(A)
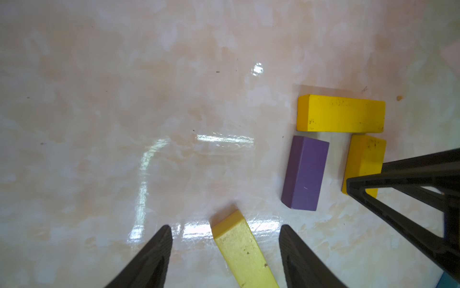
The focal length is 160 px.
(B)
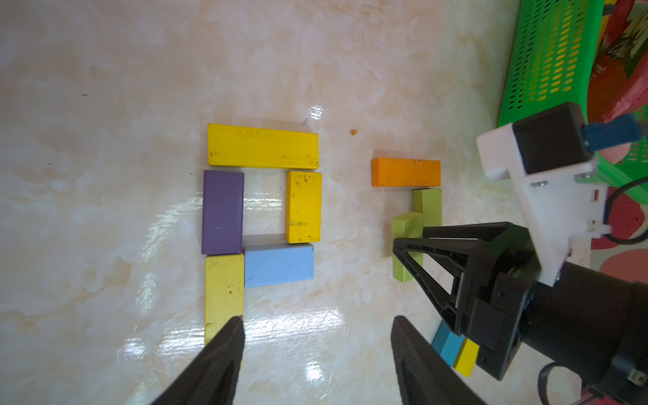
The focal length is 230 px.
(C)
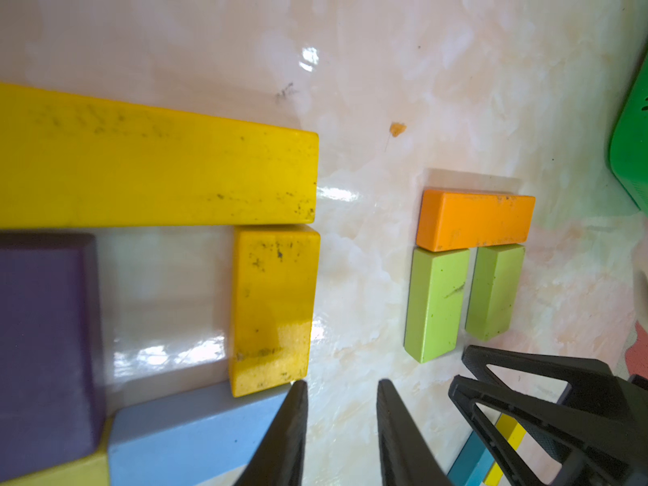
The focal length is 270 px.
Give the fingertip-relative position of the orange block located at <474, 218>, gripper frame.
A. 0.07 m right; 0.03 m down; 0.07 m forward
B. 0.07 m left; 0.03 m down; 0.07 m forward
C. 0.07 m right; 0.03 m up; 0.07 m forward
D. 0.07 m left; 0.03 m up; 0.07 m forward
C
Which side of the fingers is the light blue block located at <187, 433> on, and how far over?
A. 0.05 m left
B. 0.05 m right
A
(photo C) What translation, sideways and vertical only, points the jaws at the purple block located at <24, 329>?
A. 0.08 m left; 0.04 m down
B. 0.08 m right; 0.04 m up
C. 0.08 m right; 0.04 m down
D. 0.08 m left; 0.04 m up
D
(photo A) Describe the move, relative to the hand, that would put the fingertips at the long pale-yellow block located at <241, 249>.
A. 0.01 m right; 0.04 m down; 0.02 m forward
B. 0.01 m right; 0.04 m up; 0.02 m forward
A
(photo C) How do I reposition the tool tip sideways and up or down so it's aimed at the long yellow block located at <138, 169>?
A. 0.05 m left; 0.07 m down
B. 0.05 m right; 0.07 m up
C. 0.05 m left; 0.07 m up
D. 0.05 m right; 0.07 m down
C
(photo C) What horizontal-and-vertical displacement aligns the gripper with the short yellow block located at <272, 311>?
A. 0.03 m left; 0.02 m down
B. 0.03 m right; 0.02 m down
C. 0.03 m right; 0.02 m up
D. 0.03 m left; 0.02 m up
D
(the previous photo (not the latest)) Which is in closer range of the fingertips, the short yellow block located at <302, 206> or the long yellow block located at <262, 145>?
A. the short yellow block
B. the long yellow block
A
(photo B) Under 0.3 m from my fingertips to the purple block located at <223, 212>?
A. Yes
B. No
A
